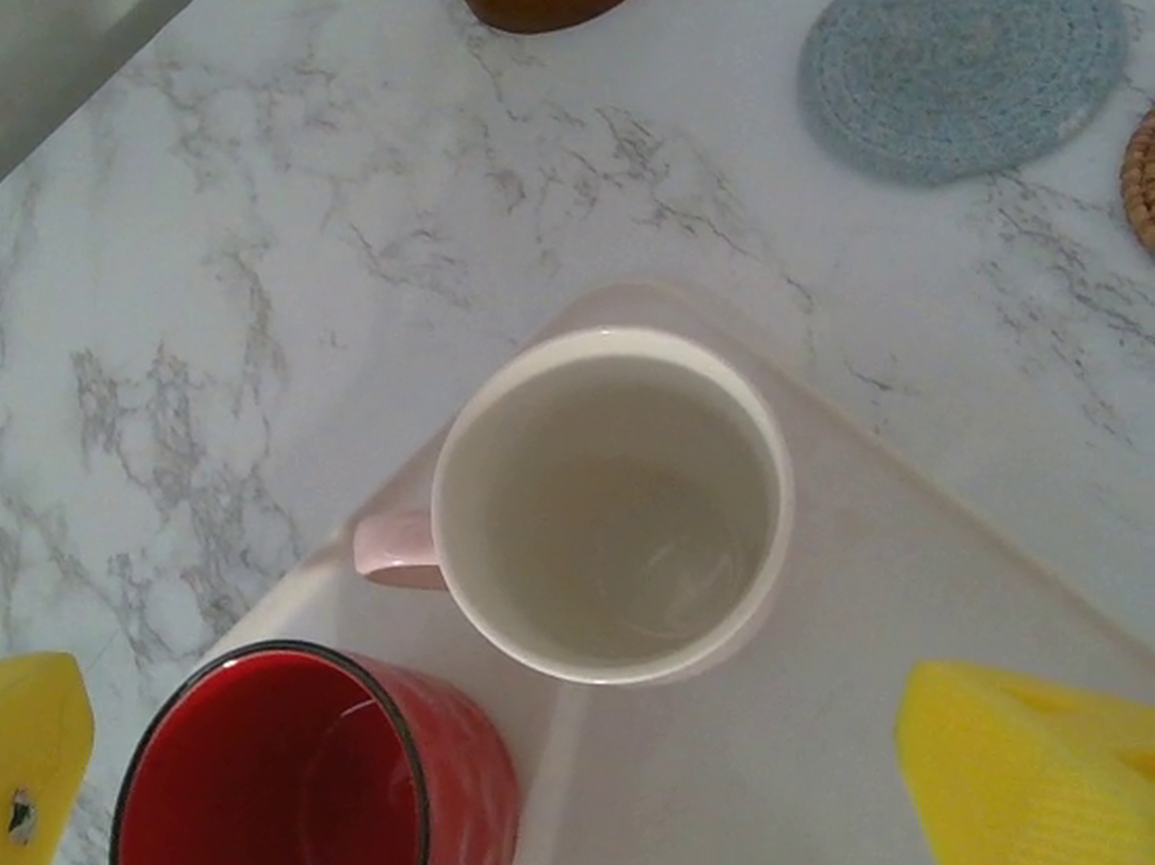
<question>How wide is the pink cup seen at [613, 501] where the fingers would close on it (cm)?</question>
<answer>8.0 centimeters</answer>
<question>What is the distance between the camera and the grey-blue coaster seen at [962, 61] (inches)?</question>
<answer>11.7 inches</answer>
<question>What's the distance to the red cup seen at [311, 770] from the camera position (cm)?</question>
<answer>27.4 centimeters</answer>
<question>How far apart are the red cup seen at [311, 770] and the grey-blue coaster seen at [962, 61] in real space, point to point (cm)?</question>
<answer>34.1 centimeters</answer>
